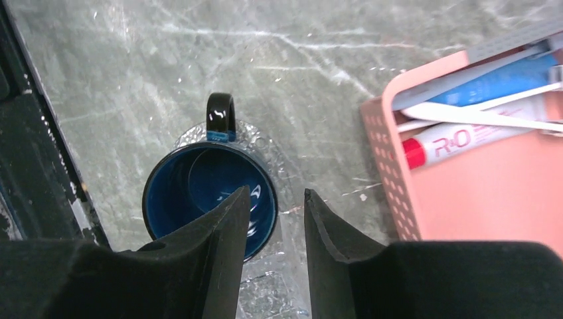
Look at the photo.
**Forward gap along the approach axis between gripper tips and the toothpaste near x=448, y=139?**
Roughly 95 mm.

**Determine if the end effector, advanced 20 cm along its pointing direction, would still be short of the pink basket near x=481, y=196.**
No.

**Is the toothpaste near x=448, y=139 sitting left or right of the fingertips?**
Right.

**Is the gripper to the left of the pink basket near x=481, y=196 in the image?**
Yes.

